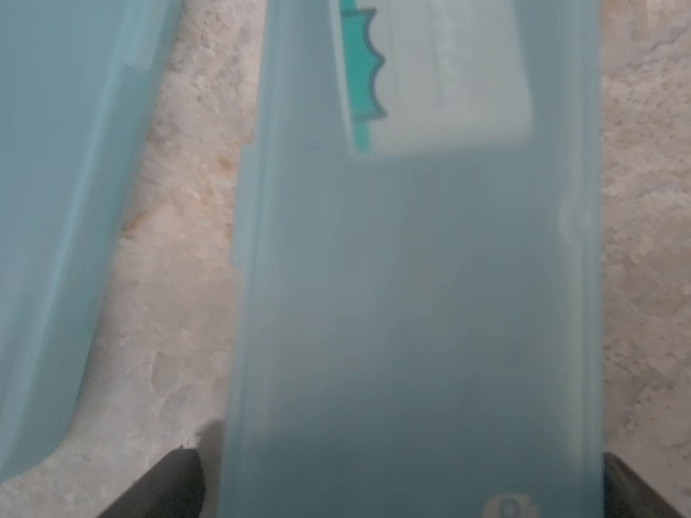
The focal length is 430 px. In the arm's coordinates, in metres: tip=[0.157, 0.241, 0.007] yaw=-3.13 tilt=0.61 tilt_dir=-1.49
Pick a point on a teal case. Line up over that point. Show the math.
Teal case: at (370, 228)
Going straight down, the gripper lands at: (393, 459)
Gap right in the image: about -0.005 m
Gap up in the image: about 0.050 m
Image right, in the arm's axes = (cos(yaw), sin(yaw)) = (cos(-3.13), sin(-3.13)) = (-1.000, -0.012)
Image up, in the arm's axes = (-sin(yaw), cos(yaw)) = (0.012, -1.000)
Move = gap right * image right + gap up * image up = -0.005 * (-1.000, -0.012) + 0.050 * (0.012, -1.000) = (0.006, -0.050) m
Target = tip + move = (0.157, 0.241) + (0.006, -0.050) = (0.163, 0.191) m
Distance to move = sqrt(0.006^2 + (-0.050)^2) = 0.050 m
Lined up before the move (within 0.02 m)? 0.050 >= 0.02, so no
